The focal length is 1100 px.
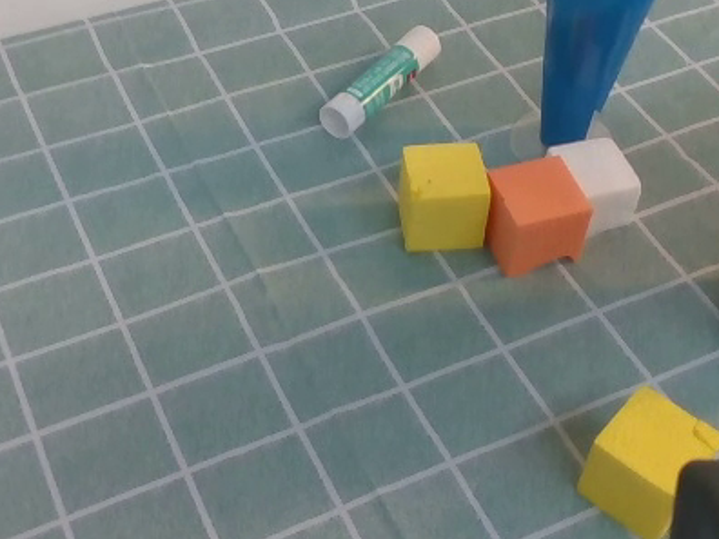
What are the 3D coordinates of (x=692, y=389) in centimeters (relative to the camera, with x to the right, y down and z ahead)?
(14.0, 5.0, 47.0)

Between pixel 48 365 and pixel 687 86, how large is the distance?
1.195ft

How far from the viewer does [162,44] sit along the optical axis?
24.64 inches

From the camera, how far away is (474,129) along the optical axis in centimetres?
57.6

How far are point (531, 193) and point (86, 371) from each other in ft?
0.686

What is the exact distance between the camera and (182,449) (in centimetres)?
44.9

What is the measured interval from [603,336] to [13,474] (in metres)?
0.255

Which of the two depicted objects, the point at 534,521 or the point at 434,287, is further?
the point at 434,287

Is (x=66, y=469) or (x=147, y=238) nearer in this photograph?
(x=66, y=469)

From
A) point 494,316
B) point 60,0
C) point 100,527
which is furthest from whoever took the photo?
point 60,0

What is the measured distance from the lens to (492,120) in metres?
0.581

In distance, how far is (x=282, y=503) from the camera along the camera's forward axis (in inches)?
17.09

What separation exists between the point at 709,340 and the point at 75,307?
0.281m

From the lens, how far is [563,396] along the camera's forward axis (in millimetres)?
467

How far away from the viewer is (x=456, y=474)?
44.3 centimetres

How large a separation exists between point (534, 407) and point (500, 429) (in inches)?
0.73

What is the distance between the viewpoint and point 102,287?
50.5cm

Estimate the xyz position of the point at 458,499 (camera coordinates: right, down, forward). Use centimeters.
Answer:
(3.9, 9.1, 43.6)

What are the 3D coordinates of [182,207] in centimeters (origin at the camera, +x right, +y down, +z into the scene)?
(-8.7, -3.0, 53.9)

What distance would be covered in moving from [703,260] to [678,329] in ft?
0.150

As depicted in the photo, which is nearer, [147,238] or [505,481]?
[505,481]

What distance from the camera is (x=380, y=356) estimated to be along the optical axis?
480 millimetres

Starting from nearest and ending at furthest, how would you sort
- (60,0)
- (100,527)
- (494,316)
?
(100,527)
(494,316)
(60,0)
